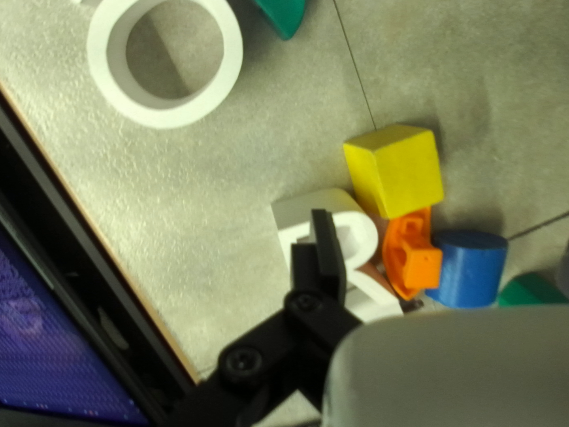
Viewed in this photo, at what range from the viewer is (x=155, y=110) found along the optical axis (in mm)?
186

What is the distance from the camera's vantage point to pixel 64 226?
9.43 inches

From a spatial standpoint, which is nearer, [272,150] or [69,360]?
[272,150]

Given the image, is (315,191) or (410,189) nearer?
(410,189)

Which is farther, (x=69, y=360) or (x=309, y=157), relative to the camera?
(x=69, y=360)

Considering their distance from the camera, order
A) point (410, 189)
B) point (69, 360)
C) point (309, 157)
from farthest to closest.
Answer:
1. point (69, 360)
2. point (309, 157)
3. point (410, 189)

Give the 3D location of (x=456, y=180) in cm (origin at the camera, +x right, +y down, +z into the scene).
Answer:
(10.6, -2.0, 26.4)

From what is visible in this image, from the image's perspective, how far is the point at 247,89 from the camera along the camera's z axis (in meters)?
0.23

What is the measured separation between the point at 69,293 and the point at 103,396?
0.09 metres

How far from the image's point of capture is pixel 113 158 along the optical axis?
230 millimetres

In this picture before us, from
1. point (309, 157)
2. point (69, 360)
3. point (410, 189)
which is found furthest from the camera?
point (69, 360)

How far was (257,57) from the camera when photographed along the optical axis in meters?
0.22

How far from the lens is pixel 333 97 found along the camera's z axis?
0.23 metres

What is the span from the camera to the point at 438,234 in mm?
270

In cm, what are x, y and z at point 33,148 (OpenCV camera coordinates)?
(-13.4, -3.5, 22.3)

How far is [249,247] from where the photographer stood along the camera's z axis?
26.0 cm

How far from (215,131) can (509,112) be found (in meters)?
0.17

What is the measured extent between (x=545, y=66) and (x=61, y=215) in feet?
0.95

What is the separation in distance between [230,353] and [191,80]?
16.5 centimetres

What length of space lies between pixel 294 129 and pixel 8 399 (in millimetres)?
315

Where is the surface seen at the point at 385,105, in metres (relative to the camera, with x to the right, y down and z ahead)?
(0.057, -0.061, 0.241)

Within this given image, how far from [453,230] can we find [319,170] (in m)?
0.10

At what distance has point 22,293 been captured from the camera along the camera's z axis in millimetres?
245
